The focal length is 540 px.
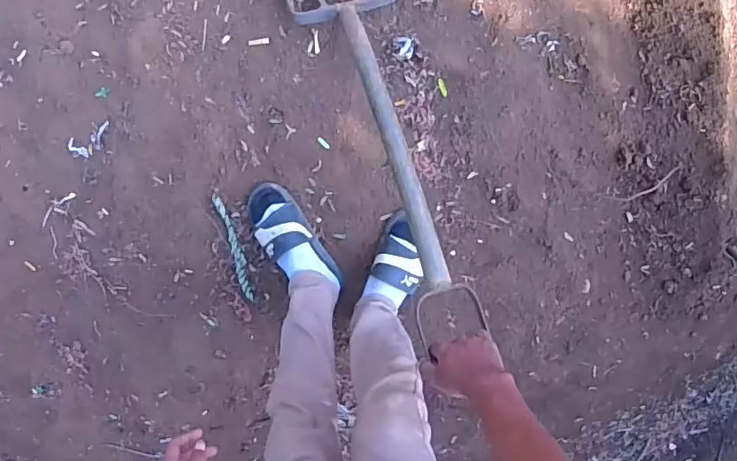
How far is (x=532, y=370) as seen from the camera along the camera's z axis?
4.119ft

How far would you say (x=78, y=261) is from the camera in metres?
1.089

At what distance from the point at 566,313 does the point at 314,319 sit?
1.940ft

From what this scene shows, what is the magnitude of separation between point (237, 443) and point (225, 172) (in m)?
0.747

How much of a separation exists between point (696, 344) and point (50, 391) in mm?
1737

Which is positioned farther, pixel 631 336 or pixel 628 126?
pixel 631 336

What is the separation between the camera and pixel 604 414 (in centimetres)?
142.6

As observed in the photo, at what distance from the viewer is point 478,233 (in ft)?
3.597

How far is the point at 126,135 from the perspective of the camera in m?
0.987

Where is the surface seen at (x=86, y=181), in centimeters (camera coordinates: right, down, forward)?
(-58.2, -10.0, 101.6)

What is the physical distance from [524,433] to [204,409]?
98.9 cm

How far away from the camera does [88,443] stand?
1.239 m

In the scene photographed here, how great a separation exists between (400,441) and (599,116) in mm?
758

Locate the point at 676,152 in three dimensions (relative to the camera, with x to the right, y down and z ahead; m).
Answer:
(0.656, -0.153, 1.005)

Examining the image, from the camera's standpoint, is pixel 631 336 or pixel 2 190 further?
pixel 631 336

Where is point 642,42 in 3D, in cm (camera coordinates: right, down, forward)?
(57.4, -36.9, 96.6)

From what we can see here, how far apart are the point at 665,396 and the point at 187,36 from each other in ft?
5.391

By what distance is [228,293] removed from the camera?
1168 millimetres

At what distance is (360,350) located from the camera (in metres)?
0.895

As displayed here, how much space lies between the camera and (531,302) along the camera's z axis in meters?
1.156
